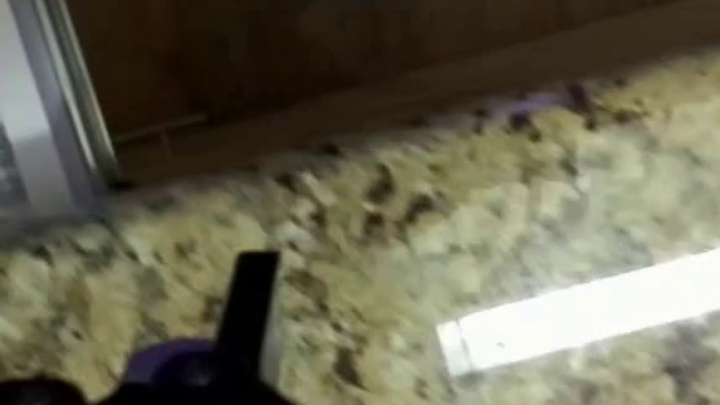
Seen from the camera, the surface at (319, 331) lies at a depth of 36.2 centimeters.
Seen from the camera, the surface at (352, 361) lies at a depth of 36.6 centimeters.
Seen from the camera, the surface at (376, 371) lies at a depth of 36.7 centimeters.
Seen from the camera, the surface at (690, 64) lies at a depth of 34.8 centimeters.
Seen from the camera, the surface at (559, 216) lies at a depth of 35.5 centimeters.
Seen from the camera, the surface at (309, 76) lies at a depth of 109.7 centimeters.
